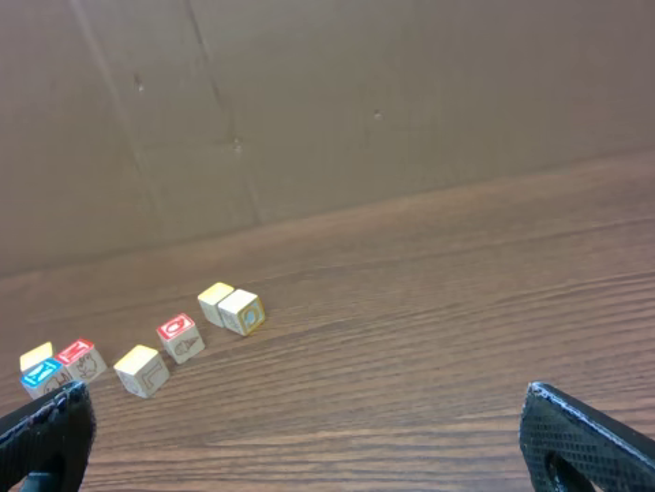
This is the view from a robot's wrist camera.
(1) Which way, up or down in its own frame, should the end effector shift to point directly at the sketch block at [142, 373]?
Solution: down
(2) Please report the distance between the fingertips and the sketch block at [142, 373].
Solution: 32.8 cm
